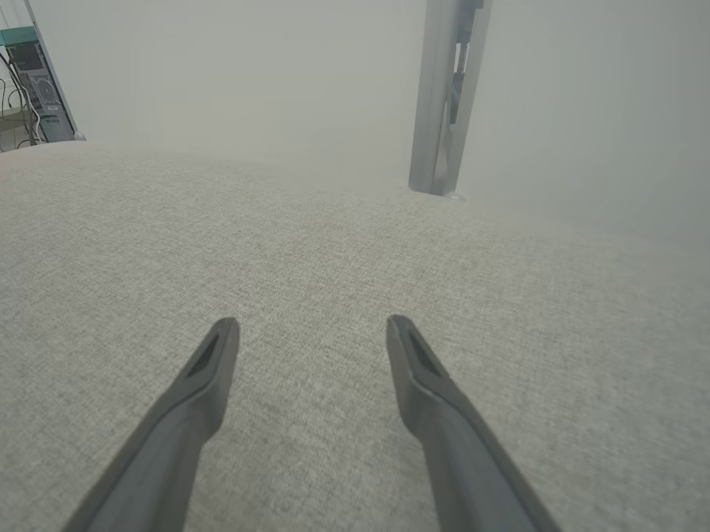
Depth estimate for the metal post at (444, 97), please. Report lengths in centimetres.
about 52.6 centimeters
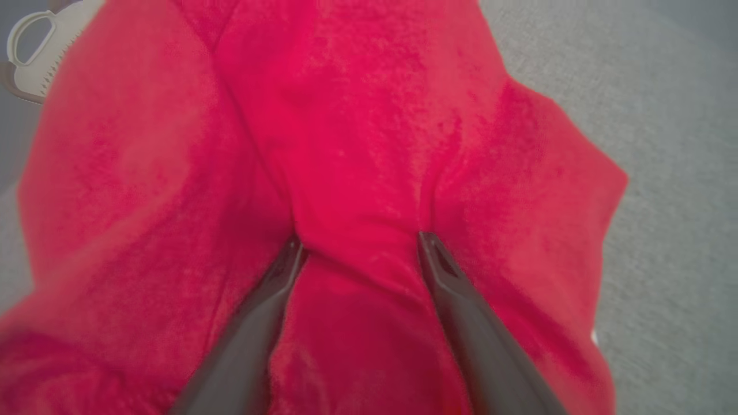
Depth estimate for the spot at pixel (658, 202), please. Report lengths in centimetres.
about 10.3 centimeters
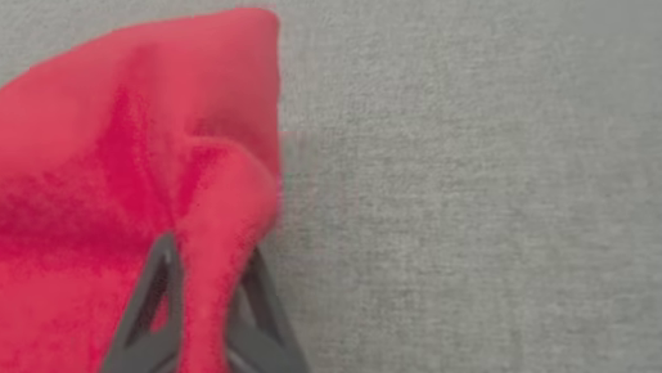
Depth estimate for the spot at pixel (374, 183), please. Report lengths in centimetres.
about 15.8 centimeters
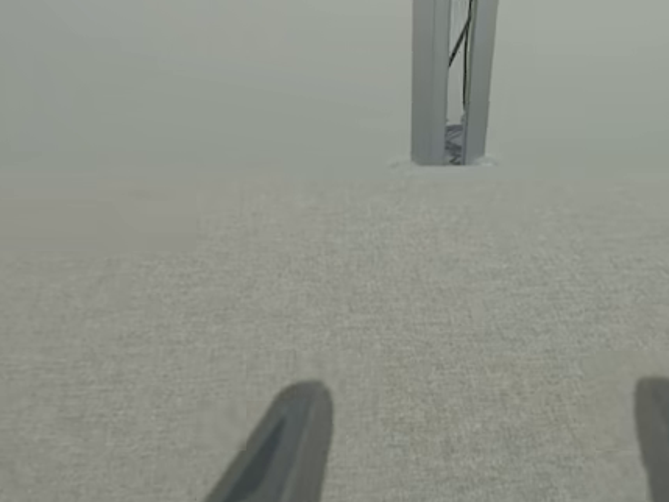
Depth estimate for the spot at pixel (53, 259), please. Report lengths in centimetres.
about 32.1 centimeters
